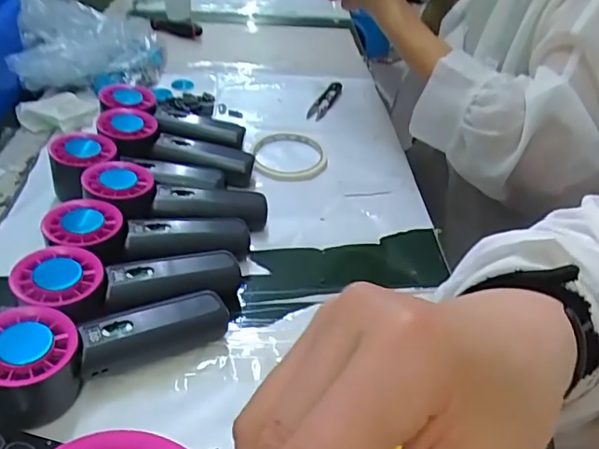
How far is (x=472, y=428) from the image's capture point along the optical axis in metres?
0.136

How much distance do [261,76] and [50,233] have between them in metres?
0.428

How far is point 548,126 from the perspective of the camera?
0.451 metres

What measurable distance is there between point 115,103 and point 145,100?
0.032 metres

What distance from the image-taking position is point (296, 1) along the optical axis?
3.236 feet

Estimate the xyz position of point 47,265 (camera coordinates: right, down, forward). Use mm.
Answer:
(-174, 28, 359)

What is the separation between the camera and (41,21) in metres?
0.639

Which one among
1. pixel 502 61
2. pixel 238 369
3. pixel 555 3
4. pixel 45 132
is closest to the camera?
pixel 238 369

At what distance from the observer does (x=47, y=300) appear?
33.7 cm

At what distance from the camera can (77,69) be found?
64.4 centimetres

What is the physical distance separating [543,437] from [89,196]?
0.372 metres

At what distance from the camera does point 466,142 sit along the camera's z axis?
1.587 feet

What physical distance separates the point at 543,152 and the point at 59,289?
0.402 m

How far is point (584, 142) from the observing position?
441 millimetres

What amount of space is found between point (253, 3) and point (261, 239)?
696mm

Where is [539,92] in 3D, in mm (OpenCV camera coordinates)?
(208, -114, 450)

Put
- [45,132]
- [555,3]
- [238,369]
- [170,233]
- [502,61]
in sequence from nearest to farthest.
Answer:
[238,369], [170,233], [555,3], [502,61], [45,132]

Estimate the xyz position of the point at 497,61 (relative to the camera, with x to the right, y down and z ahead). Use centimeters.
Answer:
(19.7, -16.1, 51.7)

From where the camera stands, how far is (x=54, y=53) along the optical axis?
0.617 m

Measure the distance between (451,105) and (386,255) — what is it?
0.153 meters

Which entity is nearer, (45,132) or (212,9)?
(45,132)

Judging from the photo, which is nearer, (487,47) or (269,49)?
(487,47)

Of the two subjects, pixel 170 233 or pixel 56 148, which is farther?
pixel 56 148
